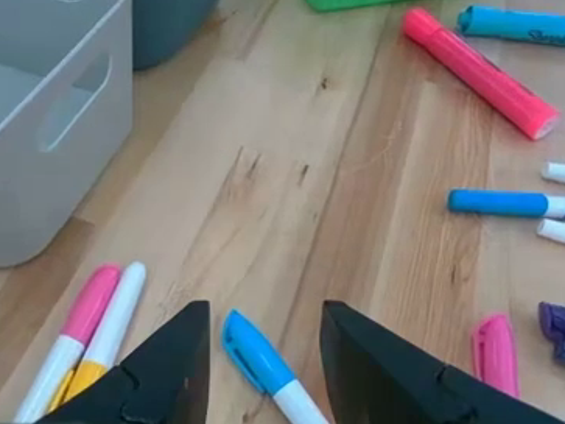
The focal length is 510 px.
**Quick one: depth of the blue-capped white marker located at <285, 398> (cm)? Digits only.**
19.3

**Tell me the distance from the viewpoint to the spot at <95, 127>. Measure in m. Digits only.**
0.236

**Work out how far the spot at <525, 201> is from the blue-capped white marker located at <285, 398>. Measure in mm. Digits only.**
161

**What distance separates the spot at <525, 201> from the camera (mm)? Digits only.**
269

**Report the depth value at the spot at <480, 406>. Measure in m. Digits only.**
0.065

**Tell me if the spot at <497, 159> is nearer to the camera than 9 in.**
no

